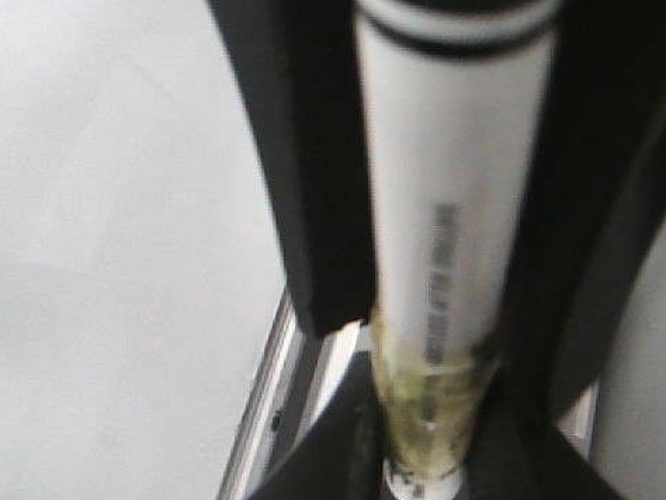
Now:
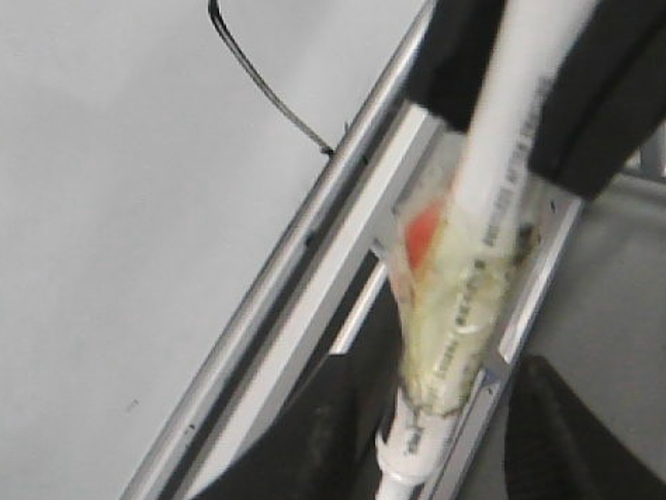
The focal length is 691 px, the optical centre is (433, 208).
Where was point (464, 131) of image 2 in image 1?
moved
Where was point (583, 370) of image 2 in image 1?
out of view
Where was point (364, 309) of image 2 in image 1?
hidden
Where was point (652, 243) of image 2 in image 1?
out of view
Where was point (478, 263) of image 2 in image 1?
moved
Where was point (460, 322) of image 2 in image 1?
moved
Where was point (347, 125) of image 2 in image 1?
hidden
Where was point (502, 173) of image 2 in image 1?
moved
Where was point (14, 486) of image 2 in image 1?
out of view
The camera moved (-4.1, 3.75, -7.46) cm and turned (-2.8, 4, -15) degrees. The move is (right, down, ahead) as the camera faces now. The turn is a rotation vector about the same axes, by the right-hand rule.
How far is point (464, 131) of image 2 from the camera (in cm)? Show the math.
Same point in image 1: it moved, so can't triangulate
Estimated depth ≈ 10.6 cm
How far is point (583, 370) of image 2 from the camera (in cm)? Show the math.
Same point in image 1: out of view, so can't triangulate
Estimated depth ≈ 108.2 cm
